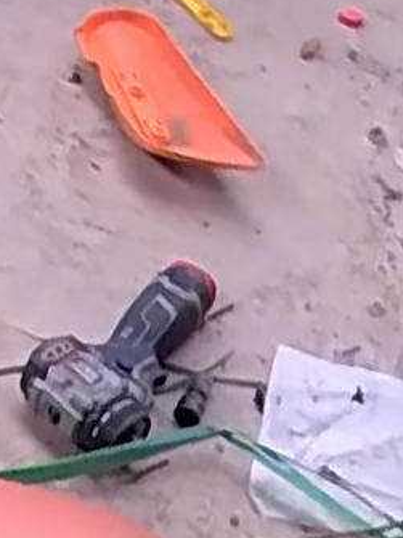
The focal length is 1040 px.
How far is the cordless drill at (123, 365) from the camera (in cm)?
83.8
